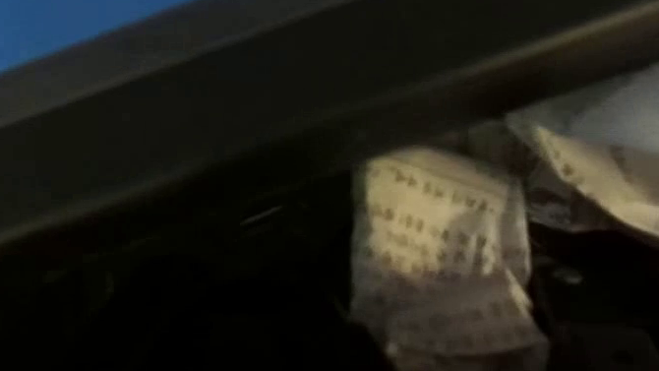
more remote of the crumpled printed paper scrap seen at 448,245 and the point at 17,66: the crumpled printed paper scrap seen at 448,245
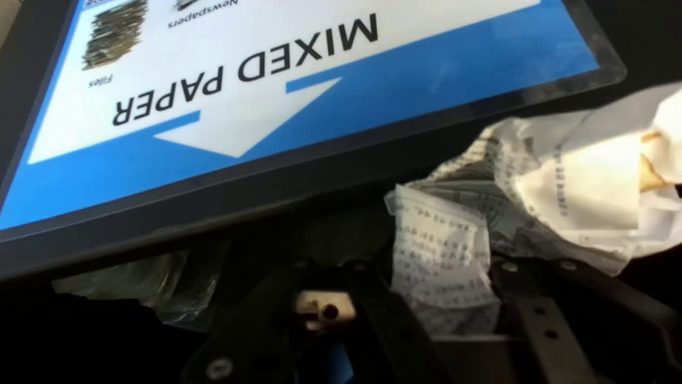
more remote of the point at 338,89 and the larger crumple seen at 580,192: the point at 338,89
